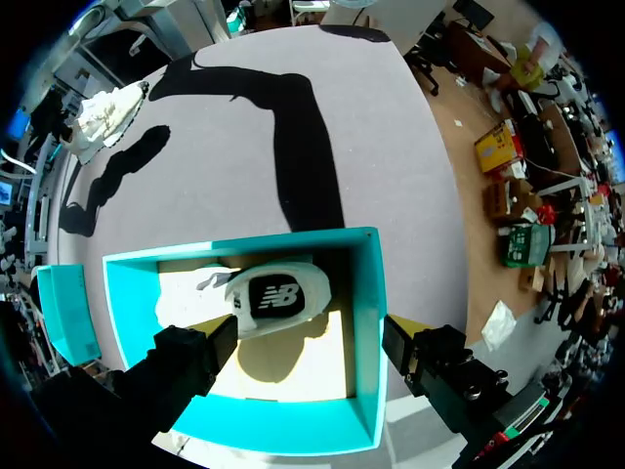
I'd like the distance from the camera to the spot at pixel column 300, row 218. Use millimeters. A rough figure will do. -> 325
camera to the spot at pixel column 349, row 140 distance pls
Use millimeters. A rough figure will do. -> 333
Hey, which is nearer the camera, the spot at pixel column 305, row 221 or the spot at pixel column 462, row 183? -> spot at pixel column 305, row 221
Depth reading at the spot at pixel column 323, row 317 (millimeters)? A rough figure will do. -> 310
Where along the depth axis is the spot at pixel column 150, row 286, counting from the camera (millimeters)? A rough figure will do. -> 291
Taking 170 mm as the threshold, is the spot at pixel column 259, row 171 beyond it from the camera? True or false? -> true
